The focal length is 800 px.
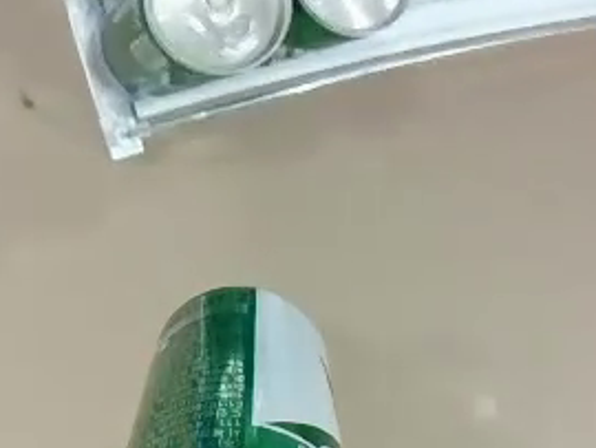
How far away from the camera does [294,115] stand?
1.428ft

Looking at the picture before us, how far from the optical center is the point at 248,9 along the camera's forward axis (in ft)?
0.899

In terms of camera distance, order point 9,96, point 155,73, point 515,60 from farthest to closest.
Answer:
point 515,60 → point 9,96 → point 155,73

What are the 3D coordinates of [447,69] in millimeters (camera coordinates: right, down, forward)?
(90, -94, 470)

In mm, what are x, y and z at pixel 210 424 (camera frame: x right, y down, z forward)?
(-16, 37, 141)

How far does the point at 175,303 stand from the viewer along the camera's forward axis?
418mm

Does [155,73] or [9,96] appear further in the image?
[9,96]

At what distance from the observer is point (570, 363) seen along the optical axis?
1.731 feet

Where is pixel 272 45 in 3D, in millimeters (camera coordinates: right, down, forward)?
(-8, -64, 278)

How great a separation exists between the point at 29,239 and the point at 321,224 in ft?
0.525

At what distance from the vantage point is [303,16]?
29.2cm

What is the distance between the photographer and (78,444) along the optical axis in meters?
0.403

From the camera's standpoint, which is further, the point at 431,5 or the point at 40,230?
the point at 431,5

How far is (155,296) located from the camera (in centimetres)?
41.4

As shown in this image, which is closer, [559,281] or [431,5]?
[431,5]

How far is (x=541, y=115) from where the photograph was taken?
1.642 ft

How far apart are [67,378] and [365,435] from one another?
0.184m

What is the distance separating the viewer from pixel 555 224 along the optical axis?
512mm

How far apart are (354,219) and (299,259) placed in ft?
0.131

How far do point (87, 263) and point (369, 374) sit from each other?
0.590 feet

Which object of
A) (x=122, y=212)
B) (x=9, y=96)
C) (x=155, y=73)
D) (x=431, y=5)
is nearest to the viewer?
(x=155, y=73)

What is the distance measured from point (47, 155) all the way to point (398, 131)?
199 mm

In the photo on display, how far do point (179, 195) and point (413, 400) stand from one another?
194 mm
